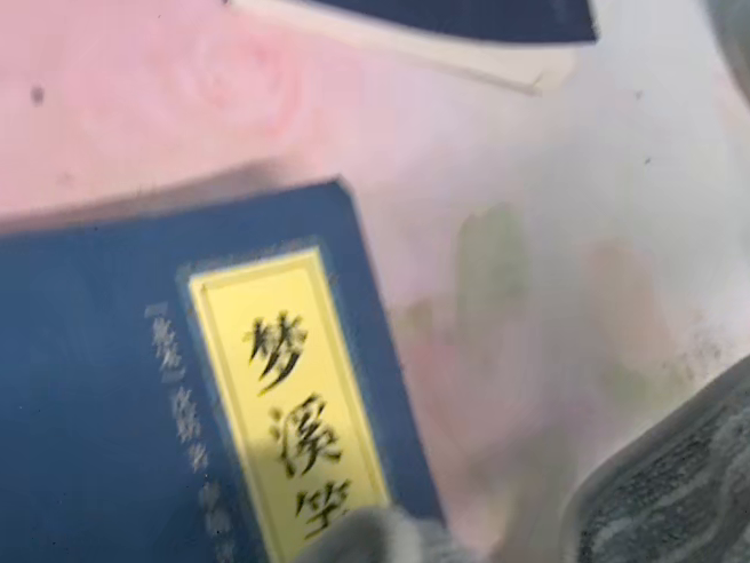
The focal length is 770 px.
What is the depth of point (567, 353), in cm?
24.3
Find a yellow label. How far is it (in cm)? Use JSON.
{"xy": [285, 372], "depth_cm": 16.7}
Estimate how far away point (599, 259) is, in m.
0.266
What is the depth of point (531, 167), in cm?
26.1
